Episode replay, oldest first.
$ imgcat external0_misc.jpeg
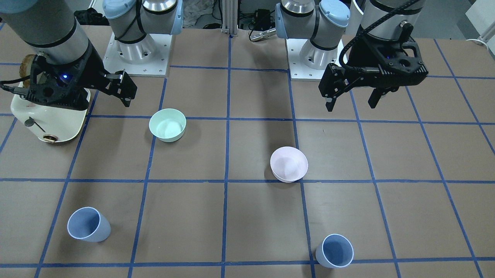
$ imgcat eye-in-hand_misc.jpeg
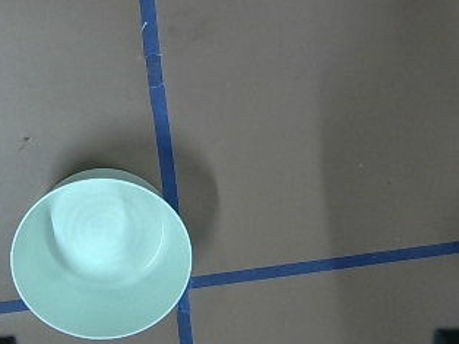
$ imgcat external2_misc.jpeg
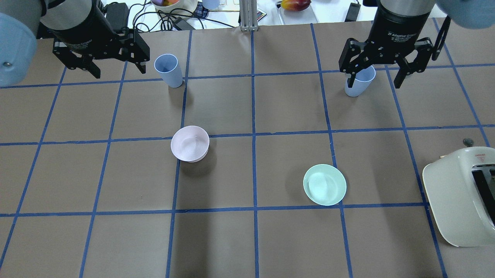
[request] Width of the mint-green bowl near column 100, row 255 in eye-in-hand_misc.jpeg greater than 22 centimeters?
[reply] Nope
